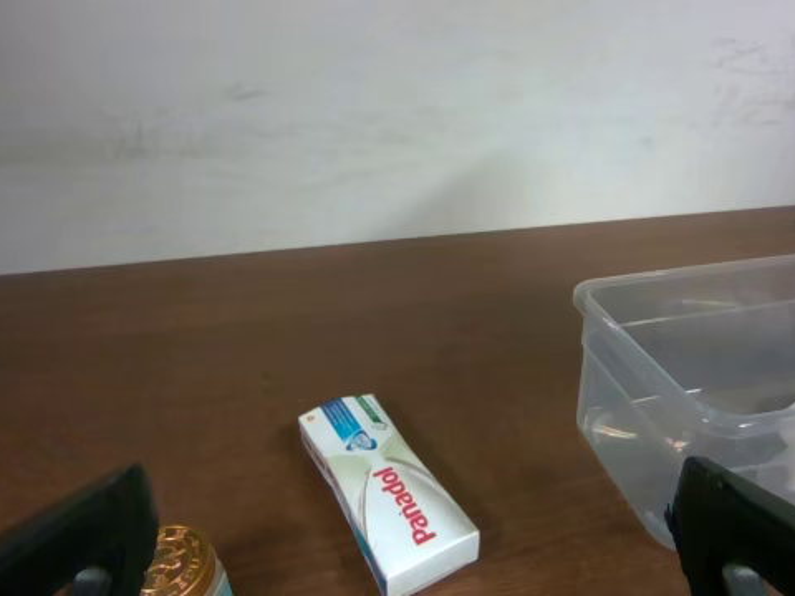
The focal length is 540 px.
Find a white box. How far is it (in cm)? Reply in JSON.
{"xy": [414, 530], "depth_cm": 26.0}
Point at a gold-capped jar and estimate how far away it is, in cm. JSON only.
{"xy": [187, 573], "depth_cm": 21.4}
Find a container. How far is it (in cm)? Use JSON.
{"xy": [717, 338], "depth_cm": 36.1}
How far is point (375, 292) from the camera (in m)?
0.529
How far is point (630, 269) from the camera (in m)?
0.563
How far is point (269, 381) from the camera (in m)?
0.410
